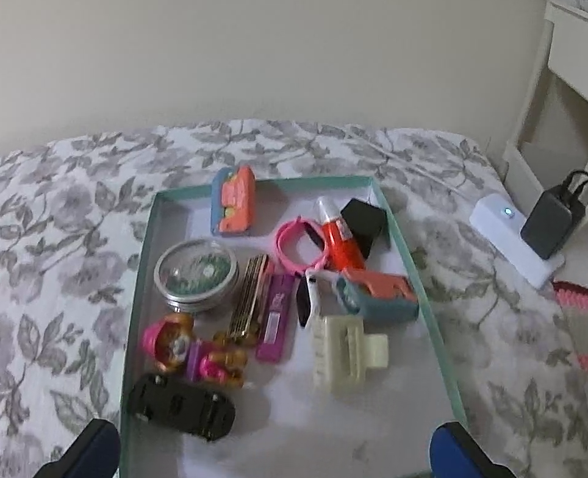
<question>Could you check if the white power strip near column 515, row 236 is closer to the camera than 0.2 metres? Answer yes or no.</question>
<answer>no</answer>
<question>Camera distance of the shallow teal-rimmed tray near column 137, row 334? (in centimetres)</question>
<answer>26.3 centimetres</answer>
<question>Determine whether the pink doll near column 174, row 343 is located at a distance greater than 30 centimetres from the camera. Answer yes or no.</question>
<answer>no</answer>
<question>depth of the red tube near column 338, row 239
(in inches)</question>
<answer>12.3 inches</answer>
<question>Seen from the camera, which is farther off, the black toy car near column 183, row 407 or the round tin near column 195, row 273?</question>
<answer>the round tin</answer>
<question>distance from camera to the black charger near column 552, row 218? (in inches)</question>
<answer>11.8 inches</answer>
